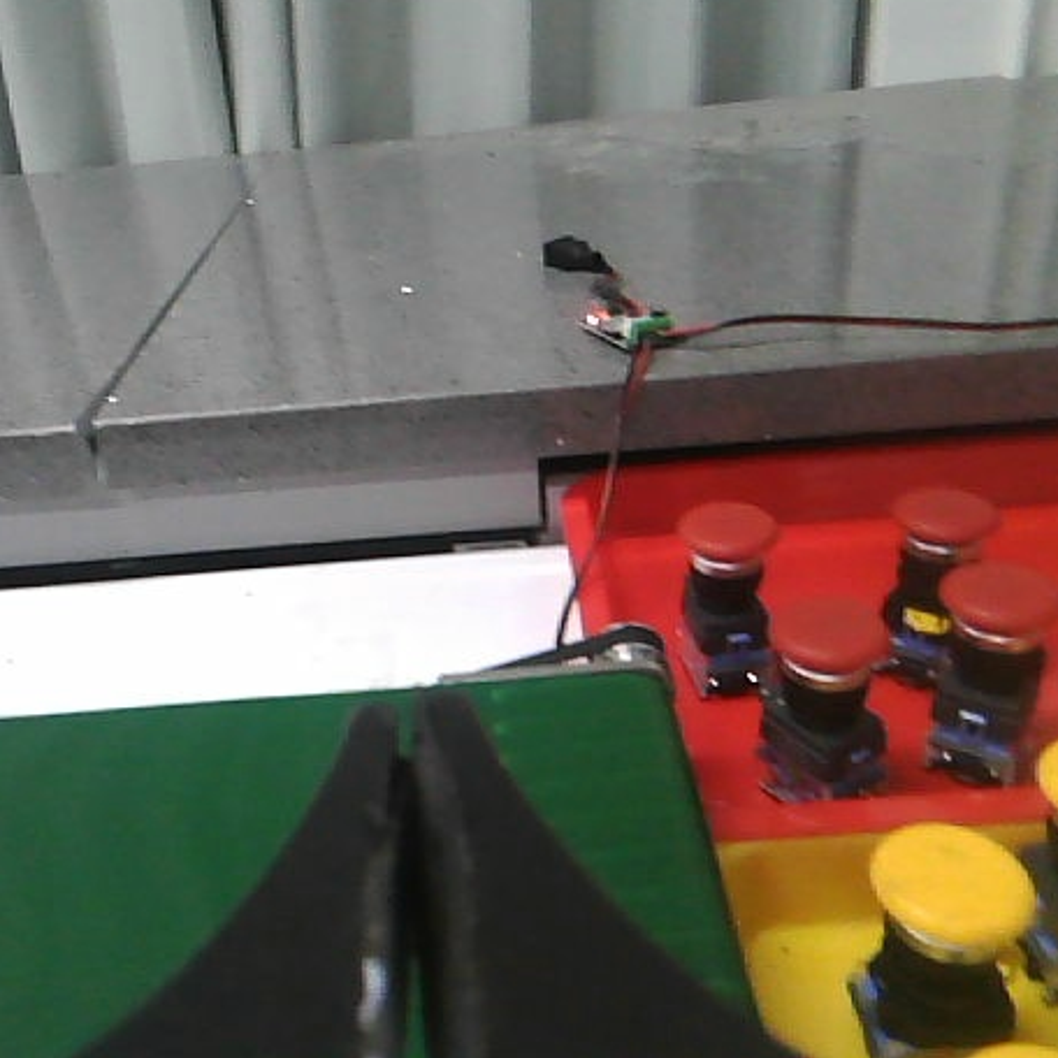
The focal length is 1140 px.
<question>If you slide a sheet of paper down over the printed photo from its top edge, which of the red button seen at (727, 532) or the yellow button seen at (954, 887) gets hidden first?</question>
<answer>The red button.</answer>
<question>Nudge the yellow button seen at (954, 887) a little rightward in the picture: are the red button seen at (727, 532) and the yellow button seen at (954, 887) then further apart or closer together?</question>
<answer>Further apart.</answer>
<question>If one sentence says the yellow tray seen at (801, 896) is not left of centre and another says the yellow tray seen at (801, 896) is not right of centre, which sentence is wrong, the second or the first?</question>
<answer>The second.</answer>
